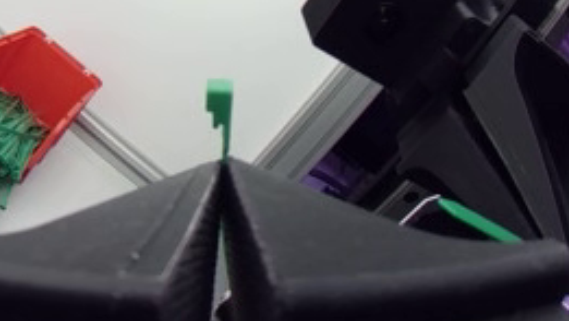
Question: farther from camera: pixel <373, 127> or pixel <256, 44>?
Answer: pixel <373, 127>

Question: Point to a red box, then give the depth in mm. If something is missing from the image, reply 'not visible'.
Answer: <31, 73>, 683 mm

